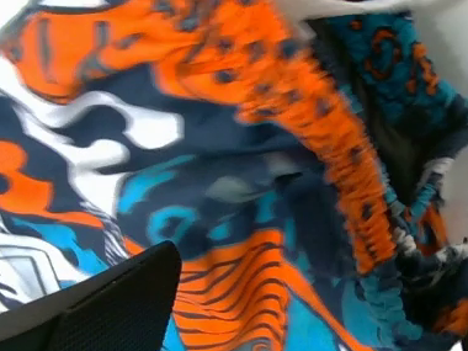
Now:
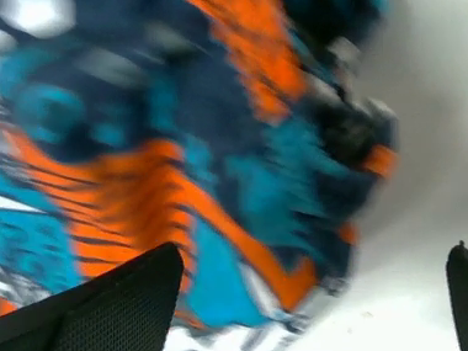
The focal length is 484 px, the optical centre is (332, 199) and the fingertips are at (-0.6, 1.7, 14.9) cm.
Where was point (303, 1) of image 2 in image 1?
[403, 118]
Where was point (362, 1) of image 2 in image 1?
[454, 114]
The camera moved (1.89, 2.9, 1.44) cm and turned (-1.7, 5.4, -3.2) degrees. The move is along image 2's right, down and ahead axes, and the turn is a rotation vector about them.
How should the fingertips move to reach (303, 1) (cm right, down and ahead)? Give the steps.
In image 1: (403, 118)
Lens distortion: small
With the camera's turn undone = (403, 118) rotated by (1.7, -5.4, 3.2) degrees = (362, 107)
Parallax in y = 107 - 1 = 106 px
Pixels from centre = 107 - 199 = -92 px
Depth = (focal length * move down - pixels from centre * move ahead) / parallax = (484 * 2.9 - (-92) * 1.44) / 106 = (1403.6 - (-132.48)) / 106 = 1536.08 / 106 = 14.5 cm
Right of the camera = (x - centre x) * depth / focal length = (303 - 332) * 14.5 / 484 = -0.9 cm
Down from the camera = (y - centre y) * depth / focal length = (1 - 199) * 14.5 / 484 = -5.9 cm
Offset = (right, down, depth) - fingertips = (-0.9, -5.9, 14.5) - (-0.6, 1.7, 14.9) = (-0.3, -7.6, -0.4) cm
Between the fingers? no
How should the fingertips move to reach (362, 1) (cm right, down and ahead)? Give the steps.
In image 1: (454, 114)
Lens distortion: small
With the camera's turn undone = (454, 114) rotated by (1.7, -5.4, 3.2) degrees = (412, 107)
Parallax in y = 107 - 1 = 106 px
Pixels from centre = 107 - 199 = -92 px
Depth = (focal length * move down - pixels from centre * move ahead) / parallax = (484 * 2.9 - (-92) * 1.44) / 106 = (1403.6 - (-132.48)) / 106 = 1536.08 / 106 = 14.5 cm
Right of the camera = (x - centre x) * depth / focal length = (362 - 332) * 14.5 / 484 = 0.9 cm
Down from the camera = (y - centre y) * depth / focal length = (1 - 199) * 14.5 / 484 = -5.9 cm
Offset = (right, down, depth) - fingertips = (0.9, -5.9, 14.5) - (-0.6, 1.7, 14.9) = (1.5, -7.6, -0.4) cm
Between the fingers? no
